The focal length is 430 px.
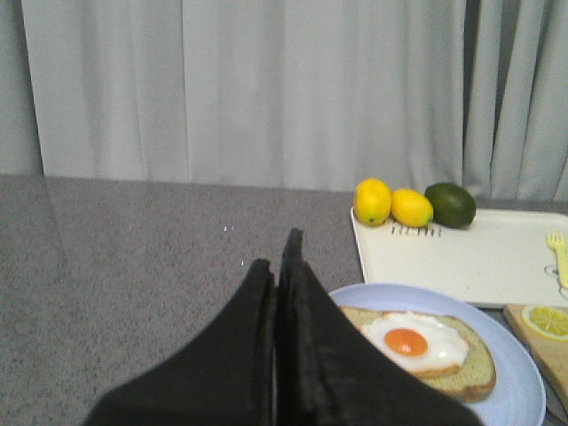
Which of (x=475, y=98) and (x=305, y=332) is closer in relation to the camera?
(x=305, y=332)

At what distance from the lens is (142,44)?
29.46 inches

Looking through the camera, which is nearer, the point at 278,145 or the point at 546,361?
the point at 546,361

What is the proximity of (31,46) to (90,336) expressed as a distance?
0.547 metres

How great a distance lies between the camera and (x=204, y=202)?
783 mm

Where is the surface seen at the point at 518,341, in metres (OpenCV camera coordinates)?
(0.256, 0.162, 0.479)

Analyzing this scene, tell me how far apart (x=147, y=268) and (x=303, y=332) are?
0.547 m

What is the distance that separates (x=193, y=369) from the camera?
6.6 centimetres

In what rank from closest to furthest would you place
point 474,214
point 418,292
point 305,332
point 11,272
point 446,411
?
1. point 446,411
2. point 305,332
3. point 418,292
4. point 11,272
5. point 474,214

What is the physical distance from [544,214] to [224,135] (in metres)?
0.577

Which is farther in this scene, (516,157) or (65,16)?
(516,157)

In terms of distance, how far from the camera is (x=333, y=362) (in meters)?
0.070

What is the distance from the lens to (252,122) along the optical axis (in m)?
0.801

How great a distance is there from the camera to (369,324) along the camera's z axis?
0.456 m

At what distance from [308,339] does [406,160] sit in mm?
783

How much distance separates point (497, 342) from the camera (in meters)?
0.450

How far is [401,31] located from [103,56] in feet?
1.677

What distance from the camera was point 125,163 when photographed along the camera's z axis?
2.788 ft

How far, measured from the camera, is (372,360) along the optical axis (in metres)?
0.072

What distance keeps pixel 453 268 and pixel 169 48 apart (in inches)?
22.63

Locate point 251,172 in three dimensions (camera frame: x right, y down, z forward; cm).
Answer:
(-6.5, -4.0, 84.8)

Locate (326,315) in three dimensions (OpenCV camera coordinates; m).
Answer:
(0.008, 0.025, 0.088)

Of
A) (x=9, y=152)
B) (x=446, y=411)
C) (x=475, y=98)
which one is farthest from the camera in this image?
(x=9, y=152)
